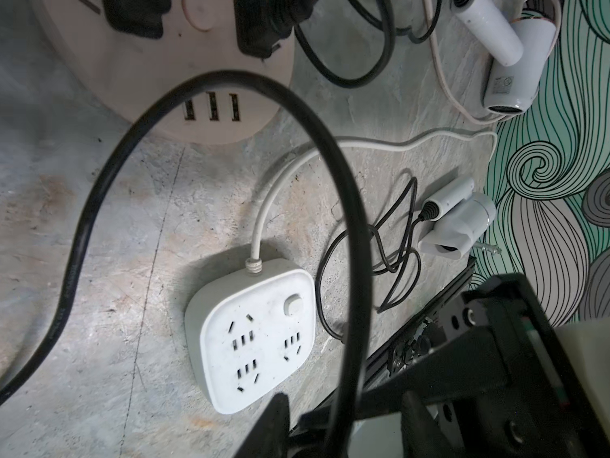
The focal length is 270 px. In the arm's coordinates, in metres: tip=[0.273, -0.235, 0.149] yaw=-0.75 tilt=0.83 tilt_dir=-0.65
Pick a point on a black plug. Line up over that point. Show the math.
Black plug: pixel (267, 19)
Going straight down, the gripper lands at: (190, 271)
Offset right in the picture ≈ 0.037 m
Offset up in the picture ≈ 0.126 m
Picture right, in the arm's axes = (cos(yaw), sin(yaw)) = (cos(-0.75), sin(-0.75)) = (0.732, -0.682)
Picture up, in the arm's axes = (-sin(yaw), cos(yaw)) = (0.682, 0.732)
Move = offset right · picture right + offset up · picture up = 0.037 · (0.732, -0.682) + 0.126 · (0.682, 0.732) = (0.113, 0.067) m
New position = tip + move = (0.273, -0.235) + (0.113, 0.067) = (0.386, -0.168) m
Distance to move = √(0.113² + 0.067²) = 0.131 m
Lined up before the move (within 0.02 m)? 0.131 ≥ 0.02, so no
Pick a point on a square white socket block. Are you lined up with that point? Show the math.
Square white socket block: pixel (248, 314)
Going straight down, the gripper lands at: (190, 271)
Offset right in the picture ≈ 0.022 m
Offset up in the picture ≈ -0.030 m
Picture right, in the arm's axes = (cos(yaw), sin(yaw)) = (cos(-0.75), sin(-0.75)) = (0.732, -0.682)
Picture up, in the arm's axes = (-sin(yaw), cos(yaw)) = (0.682, 0.732)
Move = offset right · picture right + offset up · picture up = 0.022 · (0.732, -0.682) + (-0.030) · (0.682, 0.732) = (-0.004, -0.037) m
New position = tip + move = (0.273, -0.235) + (-0.004, -0.037) = (0.269, -0.272) m
Distance to move = √((-0.004)² + (-0.037)²) = 0.037 m
Lined up (within 0.02 m)? 0.037 ≥ 0.02, so no
